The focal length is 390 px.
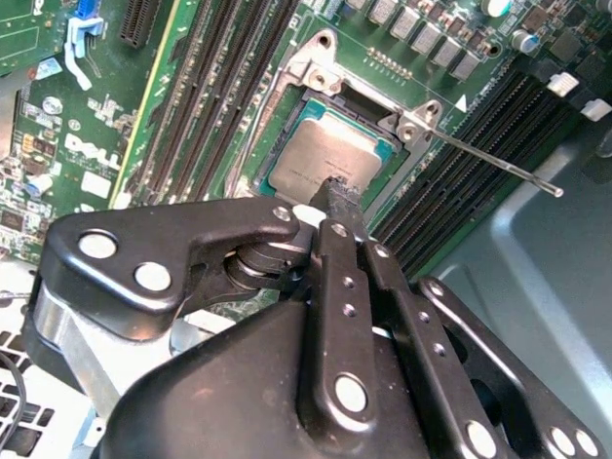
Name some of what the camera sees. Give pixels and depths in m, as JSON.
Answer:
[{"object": "cpu", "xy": [321, 153], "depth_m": 0.175}, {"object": "thin locking lever", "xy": [479, 154], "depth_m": 0.140}]

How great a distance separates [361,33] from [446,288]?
0.343 ft

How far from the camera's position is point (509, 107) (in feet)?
0.55

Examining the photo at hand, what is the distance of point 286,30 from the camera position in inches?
5.99

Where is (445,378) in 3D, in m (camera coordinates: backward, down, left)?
(-0.077, 0.030, -0.028)

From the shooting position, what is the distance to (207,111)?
0.17m

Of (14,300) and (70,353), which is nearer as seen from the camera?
(70,353)

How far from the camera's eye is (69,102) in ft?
0.56

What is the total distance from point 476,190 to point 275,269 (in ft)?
0.42

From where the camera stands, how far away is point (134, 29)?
0.14m

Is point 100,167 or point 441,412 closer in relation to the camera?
point 441,412

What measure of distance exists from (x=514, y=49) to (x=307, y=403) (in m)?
0.16

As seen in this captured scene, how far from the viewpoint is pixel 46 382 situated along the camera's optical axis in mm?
243

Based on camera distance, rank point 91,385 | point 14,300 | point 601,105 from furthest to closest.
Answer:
point 14,300, point 601,105, point 91,385

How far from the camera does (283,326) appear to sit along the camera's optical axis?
0.08 meters

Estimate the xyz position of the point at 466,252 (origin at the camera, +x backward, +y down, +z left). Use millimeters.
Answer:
(-209, 13, -87)

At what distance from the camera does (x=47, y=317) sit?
7.2 centimetres
